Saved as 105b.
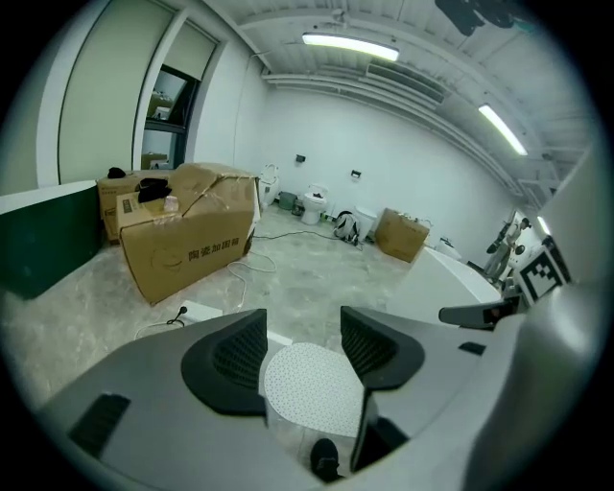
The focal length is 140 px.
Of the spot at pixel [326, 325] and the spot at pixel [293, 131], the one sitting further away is the spot at pixel [293, 131].
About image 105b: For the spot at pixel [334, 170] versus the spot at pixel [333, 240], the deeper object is the spot at pixel [334, 170].
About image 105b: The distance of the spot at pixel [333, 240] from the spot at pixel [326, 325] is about 4 ft.
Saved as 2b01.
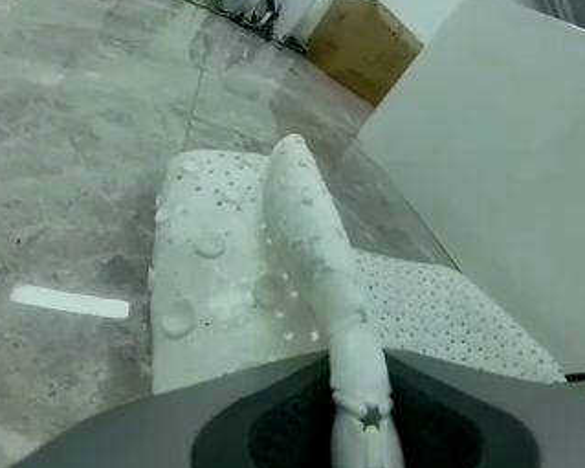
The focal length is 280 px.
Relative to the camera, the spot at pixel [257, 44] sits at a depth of 4 ft.
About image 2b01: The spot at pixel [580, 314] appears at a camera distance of 1 ft.
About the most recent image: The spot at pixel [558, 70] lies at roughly 1 ft from the camera.
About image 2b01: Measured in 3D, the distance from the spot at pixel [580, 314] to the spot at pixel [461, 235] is 1 ft.
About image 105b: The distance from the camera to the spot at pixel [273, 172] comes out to 8 ft.
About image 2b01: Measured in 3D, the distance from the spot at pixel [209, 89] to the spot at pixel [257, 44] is 3 ft.
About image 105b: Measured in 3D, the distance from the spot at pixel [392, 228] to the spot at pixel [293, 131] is 9 ft.
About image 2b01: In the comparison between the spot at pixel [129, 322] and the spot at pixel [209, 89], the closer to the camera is the spot at pixel [129, 322].
